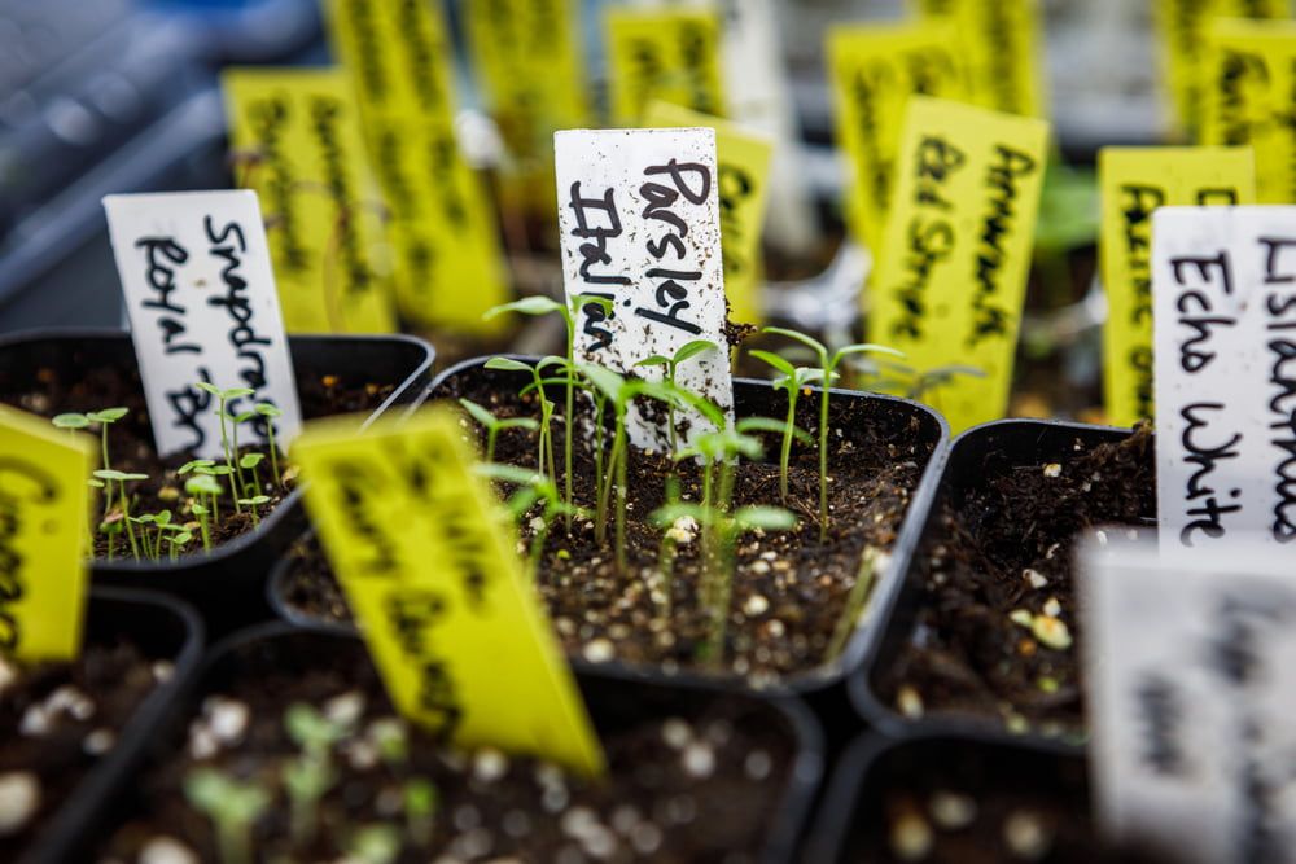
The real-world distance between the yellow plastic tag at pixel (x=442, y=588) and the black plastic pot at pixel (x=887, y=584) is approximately 4.8 cm.
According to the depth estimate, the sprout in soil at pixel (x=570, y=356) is 20.6 cm from the camera.
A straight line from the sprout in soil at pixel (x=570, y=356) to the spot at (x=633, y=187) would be 2.2 cm long.
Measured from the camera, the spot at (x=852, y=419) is 21.5 cm away.
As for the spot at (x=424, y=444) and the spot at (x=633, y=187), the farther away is the spot at (x=633, y=187).
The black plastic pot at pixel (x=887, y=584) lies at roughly 18.1 cm from the camera.
